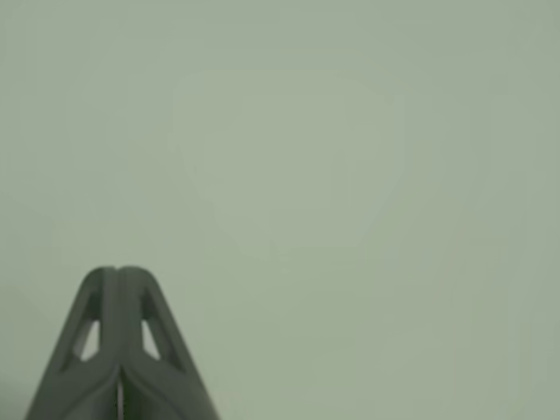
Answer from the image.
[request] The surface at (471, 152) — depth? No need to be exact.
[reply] I'd estimate 60 cm.
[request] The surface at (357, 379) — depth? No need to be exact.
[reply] I'd estimate 74 cm.
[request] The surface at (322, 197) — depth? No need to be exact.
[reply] I'd estimate 62 cm.
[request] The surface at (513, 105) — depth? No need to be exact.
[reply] I'd estimate 58 cm.
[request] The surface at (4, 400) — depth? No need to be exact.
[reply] I'd estimate 74 cm.
